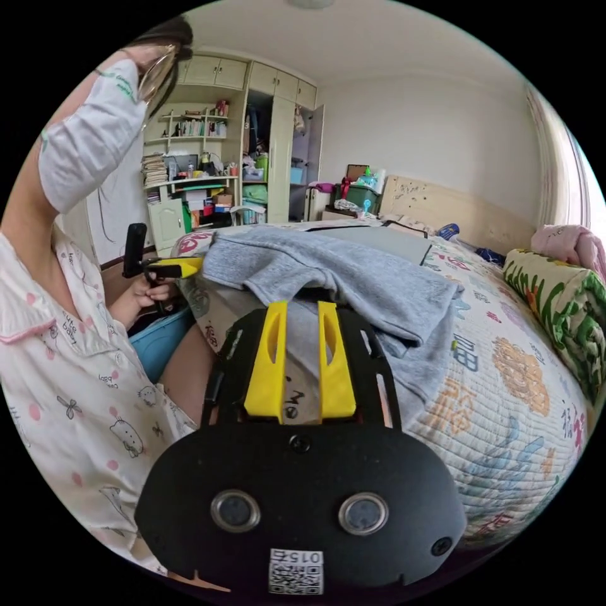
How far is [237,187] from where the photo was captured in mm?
3125

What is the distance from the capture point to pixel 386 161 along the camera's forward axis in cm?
266.3

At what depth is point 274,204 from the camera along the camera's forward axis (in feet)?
12.84

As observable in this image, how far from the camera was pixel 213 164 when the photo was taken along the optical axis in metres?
2.82

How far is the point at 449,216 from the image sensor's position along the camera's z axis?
2.29 m

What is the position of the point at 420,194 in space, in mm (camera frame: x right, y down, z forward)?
(2210, -2107, 2510)

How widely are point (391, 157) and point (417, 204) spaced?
1157 millimetres

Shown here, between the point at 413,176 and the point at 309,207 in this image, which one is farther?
the point at 309,207

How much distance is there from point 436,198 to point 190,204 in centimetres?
488.2

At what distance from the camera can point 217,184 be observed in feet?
9.61

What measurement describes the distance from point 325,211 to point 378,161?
167.7 centimetres

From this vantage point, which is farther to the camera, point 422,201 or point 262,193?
point 262,193

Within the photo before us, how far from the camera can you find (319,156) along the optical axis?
137.14 inches

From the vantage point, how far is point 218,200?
122.50 inches

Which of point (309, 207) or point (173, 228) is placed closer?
point (173, 228)

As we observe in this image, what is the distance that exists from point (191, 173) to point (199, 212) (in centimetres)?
93.5

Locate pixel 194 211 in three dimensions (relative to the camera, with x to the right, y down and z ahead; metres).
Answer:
(-2.368, -2.042, 3.070)

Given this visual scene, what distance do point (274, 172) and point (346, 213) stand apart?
81.39 inches

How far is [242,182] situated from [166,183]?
160.4 centimetres

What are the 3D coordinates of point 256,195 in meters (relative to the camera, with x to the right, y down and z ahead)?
(-1.090, -2.566, 3.542)

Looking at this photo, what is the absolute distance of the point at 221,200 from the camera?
315.6 centimetres
